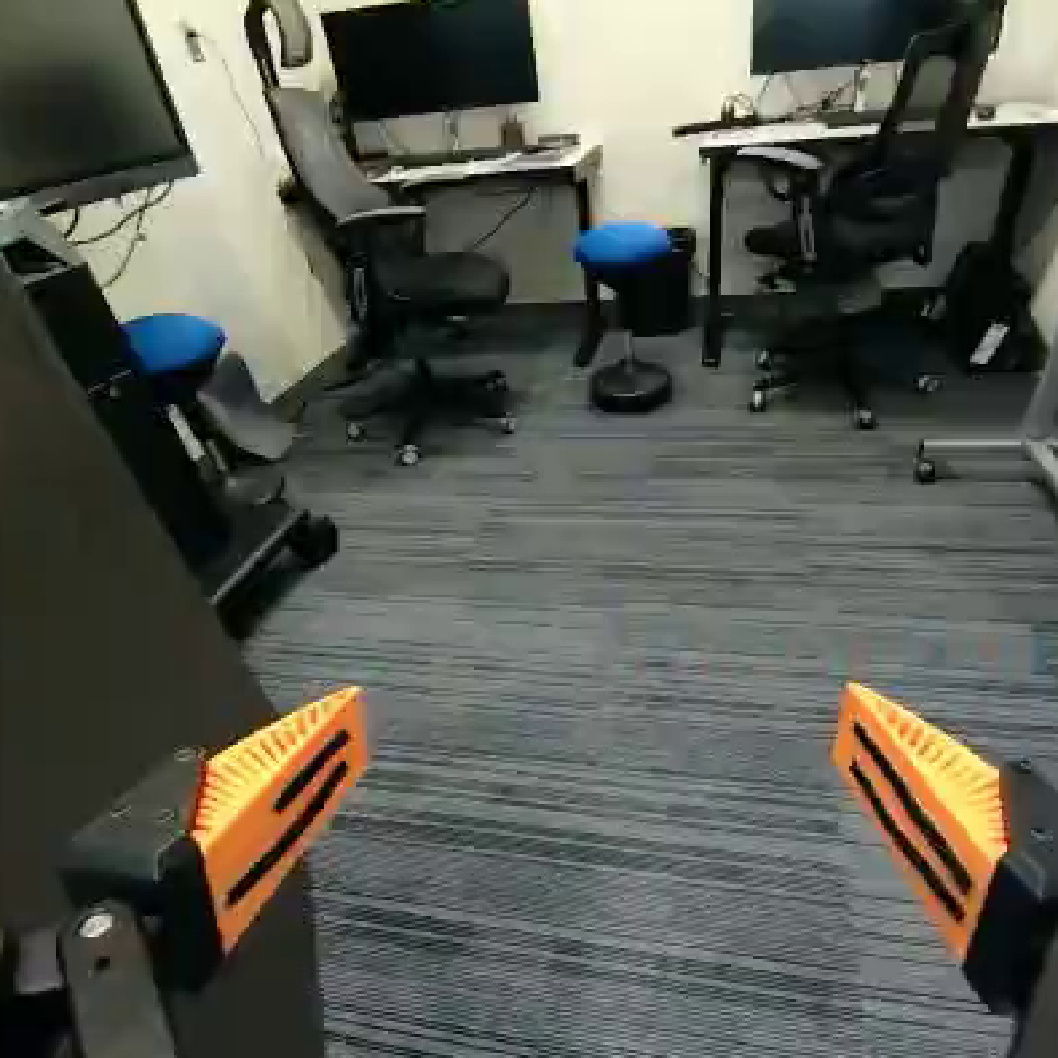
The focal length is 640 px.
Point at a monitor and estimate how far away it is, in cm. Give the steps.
Position in the image: (456, 49)
Edge pixels: (334, 70), (531, 42)
Size in the image = √((531 − 334)² + (70 − 42)²) = 199 px
Real size ≈ 75.3 cm
Depth = focal length × real size ÷ size in the image = 640 × 75.3 ÷ 199 = 242.2 cm
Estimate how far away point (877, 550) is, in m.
1.611
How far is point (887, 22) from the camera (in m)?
2.146
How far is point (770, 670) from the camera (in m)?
1.342
